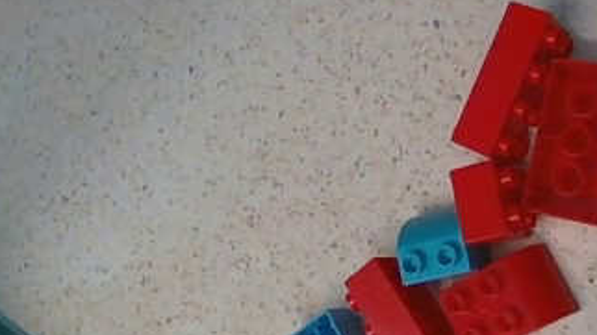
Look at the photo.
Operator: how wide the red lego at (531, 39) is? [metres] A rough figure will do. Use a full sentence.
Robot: The span of the red lego at (531, 39) from edge to edge is 0.03 metres.
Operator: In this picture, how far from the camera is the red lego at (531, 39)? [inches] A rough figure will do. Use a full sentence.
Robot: The red lego at (531, 39) lies at roughly 12 inches from the camera.
